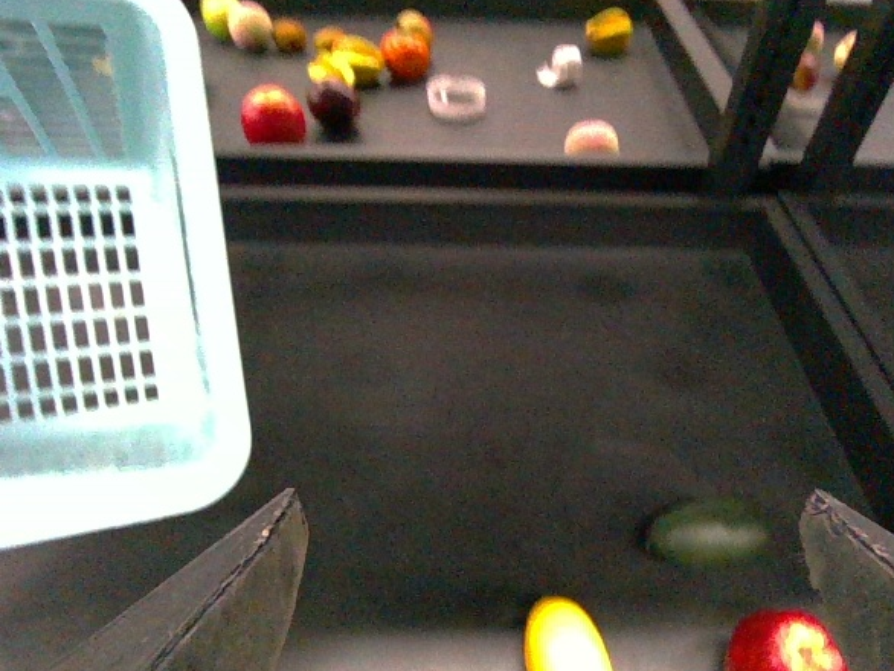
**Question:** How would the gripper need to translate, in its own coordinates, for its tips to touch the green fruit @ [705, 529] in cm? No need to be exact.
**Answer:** Right: 16 centimeters, down: 28 centimeters, forward: 27 centimeters.

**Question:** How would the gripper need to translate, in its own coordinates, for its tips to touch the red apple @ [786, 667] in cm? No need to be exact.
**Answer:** Right: 19 centimeters, down: 30 centimeters, forward: 17 centimeters.

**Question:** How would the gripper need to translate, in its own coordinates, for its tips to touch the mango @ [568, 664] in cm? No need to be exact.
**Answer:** Right: 4 centimeters, down: 30 centimeters, forward: 17 centimeters.

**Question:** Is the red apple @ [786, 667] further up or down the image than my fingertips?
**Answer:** Down.

